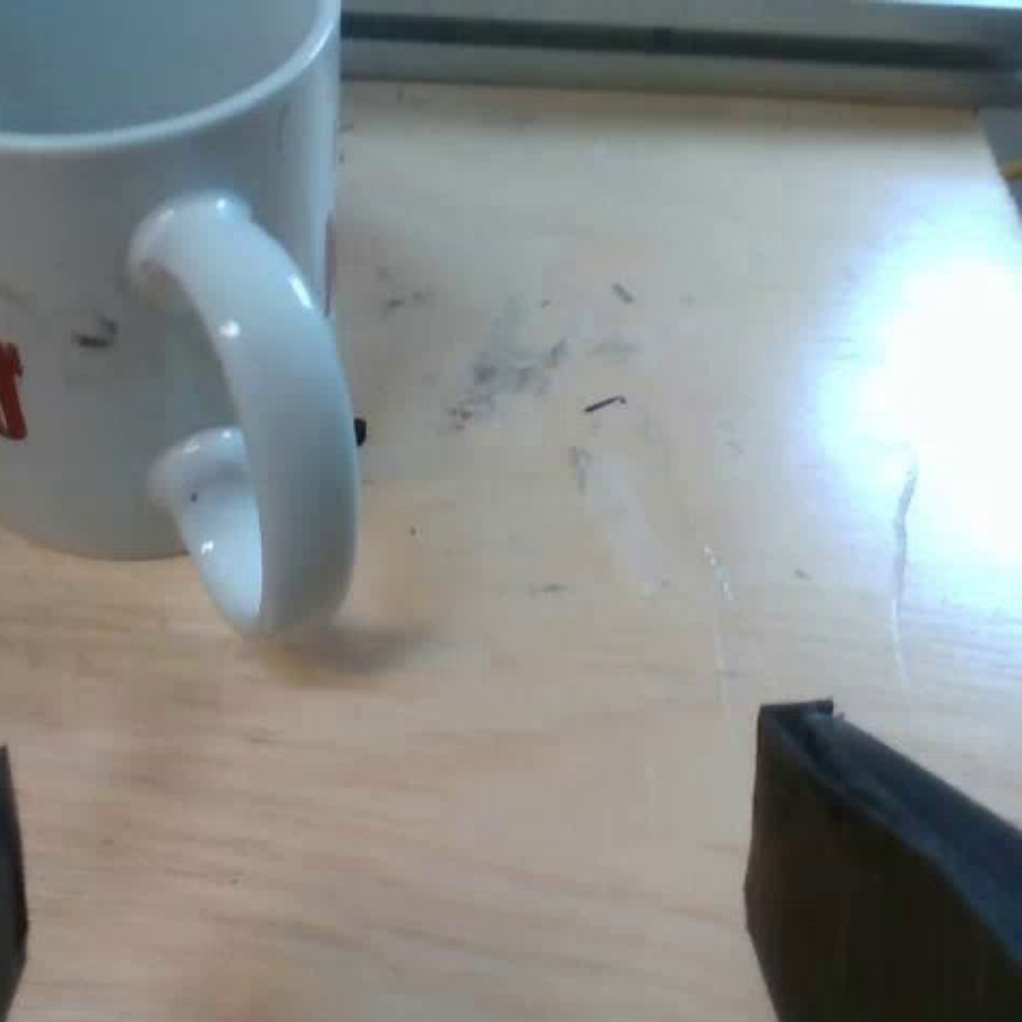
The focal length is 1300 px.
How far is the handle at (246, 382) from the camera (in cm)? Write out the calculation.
Physical size ≈ 6.7 cm
Opposite edges: (232, 197), (266, 631)
Size in the image = √((266 - 232)² + (631 - 197)²) = 435 px
Distance = focal length × physical size / size in the image = 1300 × 6.7 / 435 = 20.0 cm
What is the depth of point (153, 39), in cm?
24.8
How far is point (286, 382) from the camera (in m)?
0.182
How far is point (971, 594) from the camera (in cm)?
25.5
